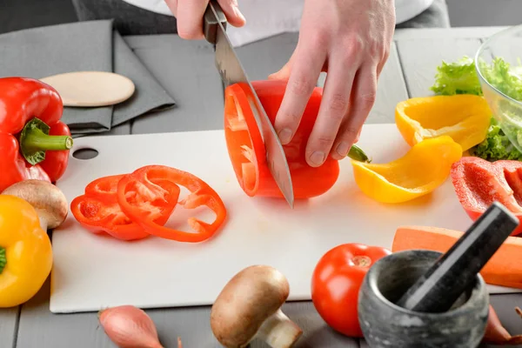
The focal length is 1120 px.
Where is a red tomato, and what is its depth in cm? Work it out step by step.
Location: (343, 284)
Edge pixels: (331, 327), (354, 244)
Apparent size = √((354 − 331)² + (327 − 244)²) = 86 px
Real size ≈ 6.3 cm
Depth = focal length × real size / apparent size = 1120 × 6.3 / 86 = 82.0 cm
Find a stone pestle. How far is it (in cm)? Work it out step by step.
Location: (460, 263)
Edge pixels: (413, 311), (510, 211)
Apparent size = √((510 − 413)² + (311 − 211)²) = 139 px
Real size ≈ 8.9 cm
Depth = focal length × real size / apparent size = 1120 × 8.9 / 139 = 71.7 cm
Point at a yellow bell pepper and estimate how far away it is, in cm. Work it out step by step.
Location: (409, 171)
Edge pixels: (360, 189), (461, 151)
Apparent size = √((461 − 360)² + (189 − 151)²) = 108 px
Real size ≈ 9.3 cm
Depth = focal length × real size / apparent size = 1120 × 9.3 / 108 = 96.4 cm
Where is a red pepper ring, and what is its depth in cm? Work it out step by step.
Location: (110, 212)
Edge pixels: (71, 210), (175, 206)
Apparent size = √((175 − 71)² + (210 − 206)²) = 104 px
Real size ≈ 8.6 cm
Depth = focal length × real size / apparent size = 1120 × 8.6 / 104 = 92.6 cm
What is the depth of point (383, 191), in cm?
93.6
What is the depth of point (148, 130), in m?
1.049
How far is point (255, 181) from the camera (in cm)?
93.8
